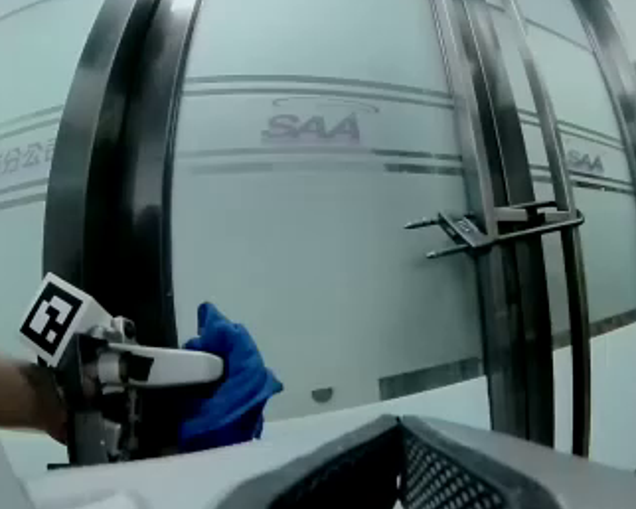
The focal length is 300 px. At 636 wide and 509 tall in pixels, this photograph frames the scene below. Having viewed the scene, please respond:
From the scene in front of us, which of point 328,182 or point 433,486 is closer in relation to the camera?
point 433,486

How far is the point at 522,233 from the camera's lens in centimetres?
47.5

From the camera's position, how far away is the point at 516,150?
23.55 inches

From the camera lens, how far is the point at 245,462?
0.08 m

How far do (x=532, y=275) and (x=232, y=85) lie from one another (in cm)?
77.6

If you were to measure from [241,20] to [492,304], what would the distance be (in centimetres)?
81.4

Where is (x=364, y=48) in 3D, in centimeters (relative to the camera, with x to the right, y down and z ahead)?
(8.4, -48.2, 61.9)

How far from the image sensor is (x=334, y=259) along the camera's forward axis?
0.55 metres

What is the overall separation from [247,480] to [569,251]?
0.73 m

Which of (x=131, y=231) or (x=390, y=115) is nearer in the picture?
(x=131, y=231)

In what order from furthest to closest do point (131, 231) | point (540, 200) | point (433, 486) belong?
point (540, 200) > point (131, 231) > point (433, 486)

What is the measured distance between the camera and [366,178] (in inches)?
22.73

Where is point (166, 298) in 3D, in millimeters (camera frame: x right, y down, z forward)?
(-258, 72, 503)

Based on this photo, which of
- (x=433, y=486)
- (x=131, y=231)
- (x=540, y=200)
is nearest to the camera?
(x=433, y=486)

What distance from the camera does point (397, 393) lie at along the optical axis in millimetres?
525

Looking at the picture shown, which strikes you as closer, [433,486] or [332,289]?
[433,486]

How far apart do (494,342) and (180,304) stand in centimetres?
57.1

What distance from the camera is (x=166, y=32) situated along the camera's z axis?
1.818 ft

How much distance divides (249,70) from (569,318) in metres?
0.89

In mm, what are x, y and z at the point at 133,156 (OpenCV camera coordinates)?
(-341, -174, 521)

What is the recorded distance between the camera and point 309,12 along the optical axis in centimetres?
61.9

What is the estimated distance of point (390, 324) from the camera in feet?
1.78

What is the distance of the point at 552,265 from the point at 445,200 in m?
0.33
